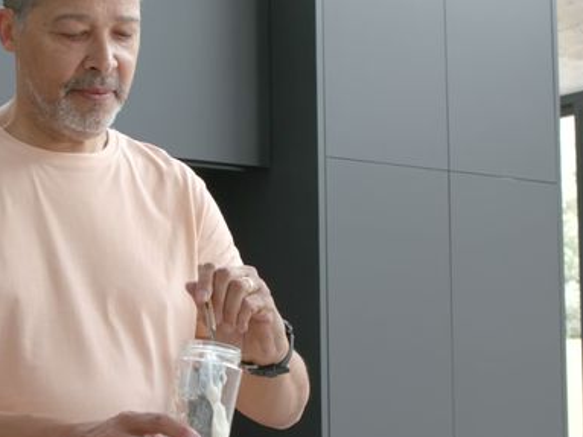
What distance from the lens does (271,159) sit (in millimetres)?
3855

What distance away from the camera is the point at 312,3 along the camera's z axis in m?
3.76

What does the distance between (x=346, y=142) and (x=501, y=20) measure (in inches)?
30.4

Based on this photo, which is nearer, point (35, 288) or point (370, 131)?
point (35, 288)

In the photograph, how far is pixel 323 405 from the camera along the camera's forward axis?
11.8 feet

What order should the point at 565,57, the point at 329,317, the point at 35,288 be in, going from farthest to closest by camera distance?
the point at 565,57
the point at 329,317
the point at 35,288

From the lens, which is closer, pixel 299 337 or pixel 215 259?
pixel 215 259

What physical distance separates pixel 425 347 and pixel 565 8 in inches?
72.2

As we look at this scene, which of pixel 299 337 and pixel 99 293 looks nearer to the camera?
pixel 99 293

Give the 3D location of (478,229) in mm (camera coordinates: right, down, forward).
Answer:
(528, 31, 4079)

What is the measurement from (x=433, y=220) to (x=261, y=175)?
493 millimetres

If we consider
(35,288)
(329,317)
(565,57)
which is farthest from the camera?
(565,57)

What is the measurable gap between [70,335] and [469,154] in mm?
2415

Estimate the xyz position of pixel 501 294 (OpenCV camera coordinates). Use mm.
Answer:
(597, 218, 4105)

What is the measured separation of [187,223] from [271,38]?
1.92 m

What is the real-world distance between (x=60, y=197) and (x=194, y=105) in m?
1.81

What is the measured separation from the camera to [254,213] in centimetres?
390

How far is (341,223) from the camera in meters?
3.74

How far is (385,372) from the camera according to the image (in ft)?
12.4

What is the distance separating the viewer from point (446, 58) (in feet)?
13.4

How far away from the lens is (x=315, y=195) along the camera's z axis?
368 cm

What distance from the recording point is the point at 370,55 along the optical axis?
390 centimetres

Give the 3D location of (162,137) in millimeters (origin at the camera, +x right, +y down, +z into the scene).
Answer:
(-328, -204, 3612)
